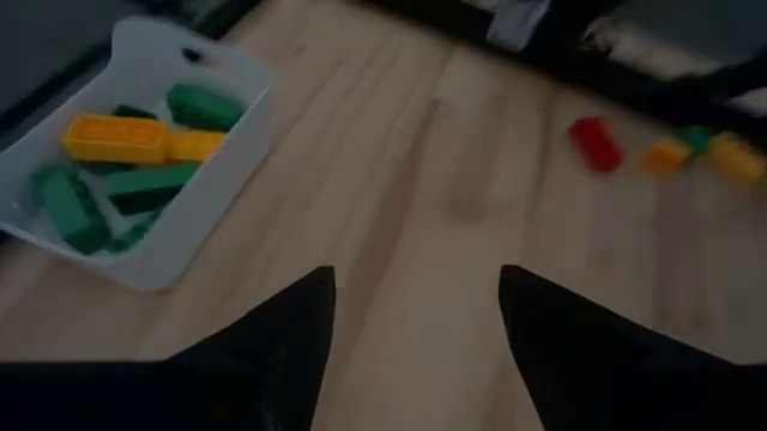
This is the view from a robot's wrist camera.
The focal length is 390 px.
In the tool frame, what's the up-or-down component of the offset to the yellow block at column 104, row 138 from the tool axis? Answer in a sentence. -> It's 1.4 cm up.
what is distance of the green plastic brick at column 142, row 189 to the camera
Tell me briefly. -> 28.5 cm from the camera.
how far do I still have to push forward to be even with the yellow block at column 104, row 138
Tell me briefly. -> About 19.6 cm, forward only.
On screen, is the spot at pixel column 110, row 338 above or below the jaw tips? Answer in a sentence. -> The spot at pixel column 110, row 338 appears below the jaw tips in the photo.
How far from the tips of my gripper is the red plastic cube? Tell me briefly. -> 40.8 cm in a straight line.
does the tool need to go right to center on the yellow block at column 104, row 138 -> No.
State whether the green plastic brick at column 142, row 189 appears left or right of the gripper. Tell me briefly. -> My answer: left.
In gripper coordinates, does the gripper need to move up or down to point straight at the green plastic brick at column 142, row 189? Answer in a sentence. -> Move the gripper down.
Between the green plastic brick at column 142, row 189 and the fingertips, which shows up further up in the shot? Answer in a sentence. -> In the shot, the green plastic brick at column 142, row 189 appears further up.
